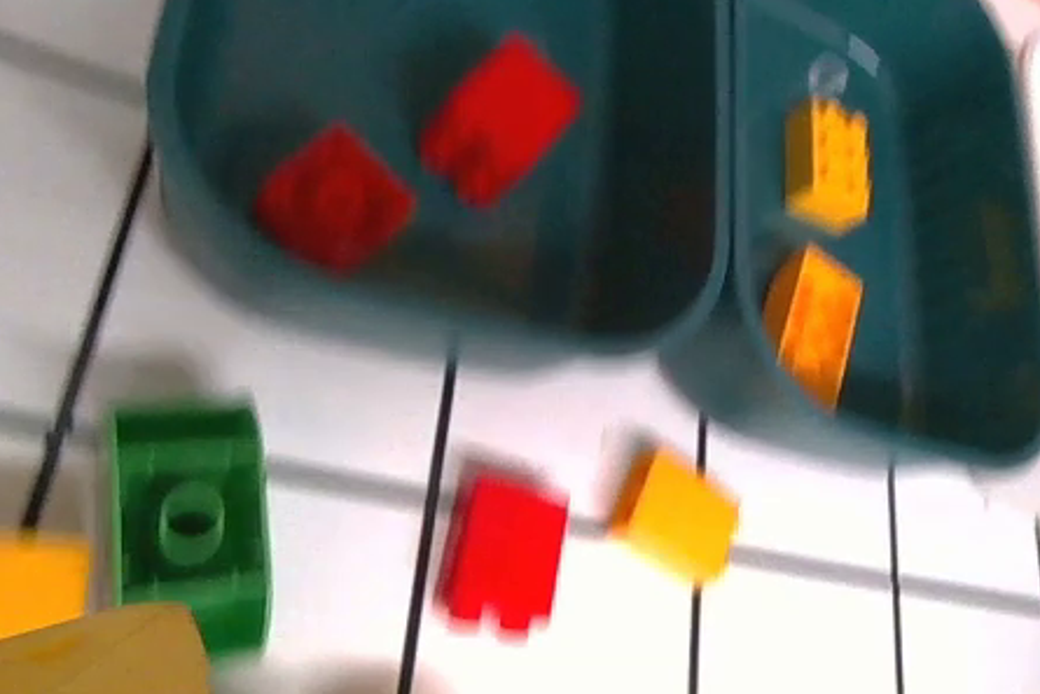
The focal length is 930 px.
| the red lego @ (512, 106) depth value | 29.9 cm |
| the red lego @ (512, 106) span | 5.2 cm |
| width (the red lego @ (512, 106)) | 3.3 cm |
